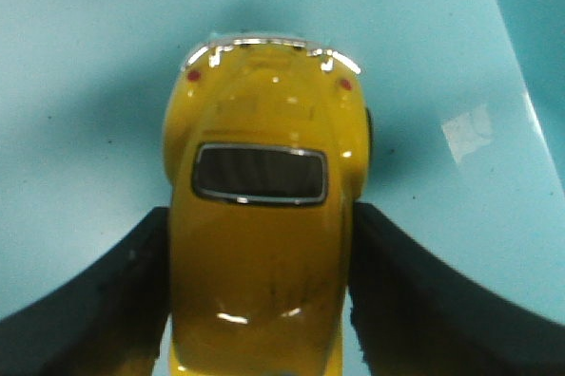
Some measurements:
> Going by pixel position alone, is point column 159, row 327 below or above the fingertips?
below
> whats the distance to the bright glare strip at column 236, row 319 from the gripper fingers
about 2.6 cm
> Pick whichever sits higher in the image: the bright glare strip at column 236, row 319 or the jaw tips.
the jaw tips
